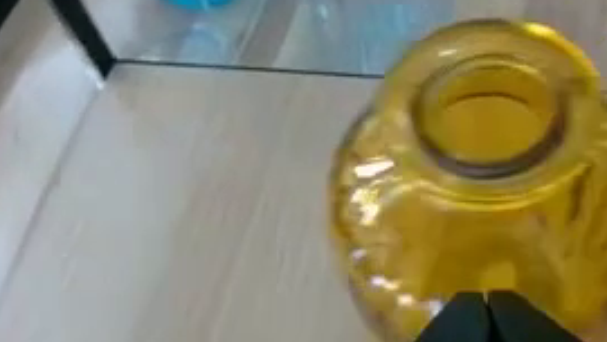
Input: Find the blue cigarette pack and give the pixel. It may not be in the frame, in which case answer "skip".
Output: skip
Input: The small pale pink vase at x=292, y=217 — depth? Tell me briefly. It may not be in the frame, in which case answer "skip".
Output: skip
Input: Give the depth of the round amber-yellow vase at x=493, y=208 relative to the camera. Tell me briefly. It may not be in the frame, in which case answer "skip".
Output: Roughly 116 mm from the viewpoint.
